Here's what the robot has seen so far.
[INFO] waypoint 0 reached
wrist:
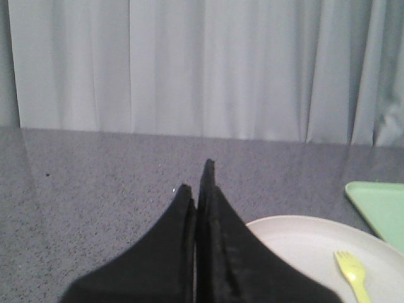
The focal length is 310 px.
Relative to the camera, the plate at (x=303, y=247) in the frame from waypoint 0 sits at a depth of 39.3 cm.
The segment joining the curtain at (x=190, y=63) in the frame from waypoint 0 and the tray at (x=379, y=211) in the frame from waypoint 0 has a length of 48.4 cm.
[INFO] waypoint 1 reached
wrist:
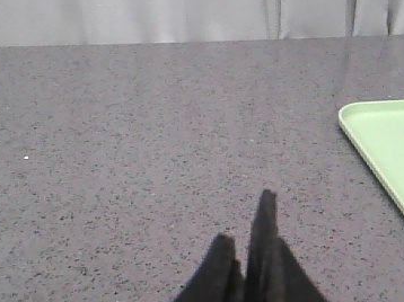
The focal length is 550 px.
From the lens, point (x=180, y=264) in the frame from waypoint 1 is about 37.3 cm away.
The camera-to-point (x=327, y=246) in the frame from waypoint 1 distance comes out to 38.4 cm.
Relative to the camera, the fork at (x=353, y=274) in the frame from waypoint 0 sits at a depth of 34.6 cm.
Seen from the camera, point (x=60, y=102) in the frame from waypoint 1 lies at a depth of 59.0 cm.
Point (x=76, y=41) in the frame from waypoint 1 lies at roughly 73.5 cm from the camera.
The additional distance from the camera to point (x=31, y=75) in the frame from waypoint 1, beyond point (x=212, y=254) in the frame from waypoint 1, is 53.9 cm.
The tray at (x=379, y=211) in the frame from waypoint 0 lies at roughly 48.5 cm from the camera.
